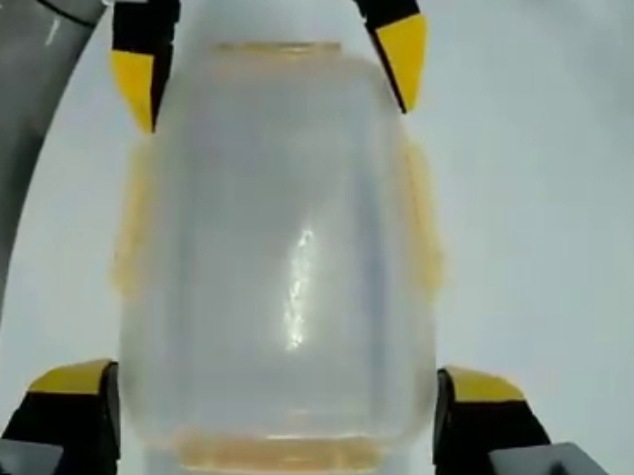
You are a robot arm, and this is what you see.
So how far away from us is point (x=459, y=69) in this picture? 26.8 centimetres
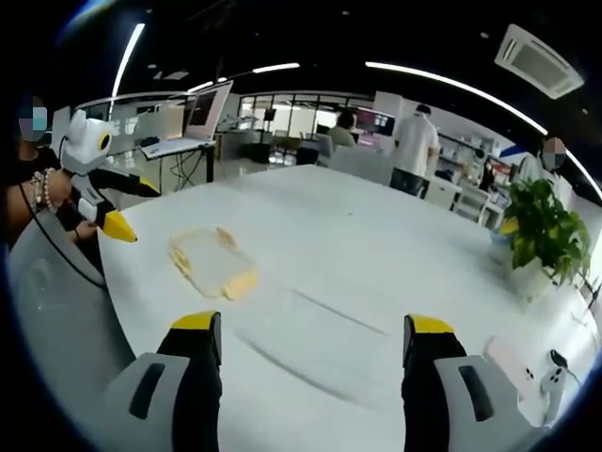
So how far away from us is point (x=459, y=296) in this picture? 30.8 centimetres
